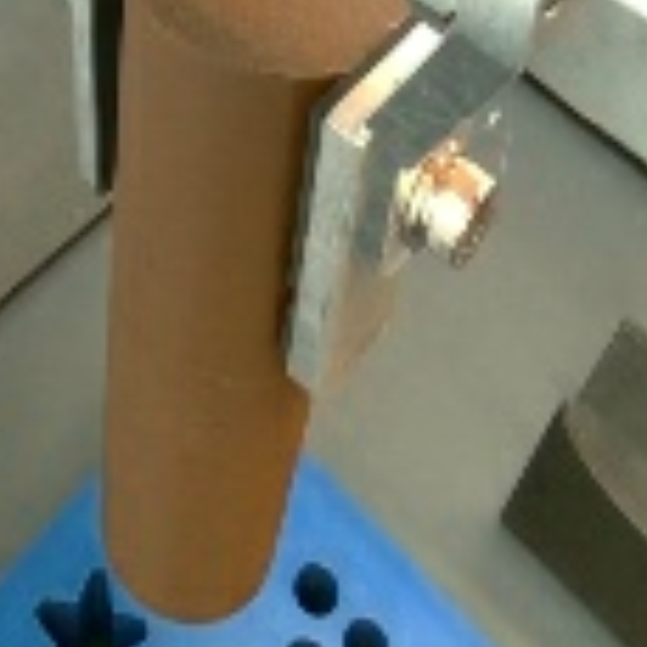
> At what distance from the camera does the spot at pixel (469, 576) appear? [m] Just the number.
0.447
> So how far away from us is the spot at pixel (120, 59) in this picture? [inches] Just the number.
5.7
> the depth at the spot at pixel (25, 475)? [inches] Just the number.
16.7
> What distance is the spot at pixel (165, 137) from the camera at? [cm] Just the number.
12.7
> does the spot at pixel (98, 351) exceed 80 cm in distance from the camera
No
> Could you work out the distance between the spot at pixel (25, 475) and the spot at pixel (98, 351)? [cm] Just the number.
7.0
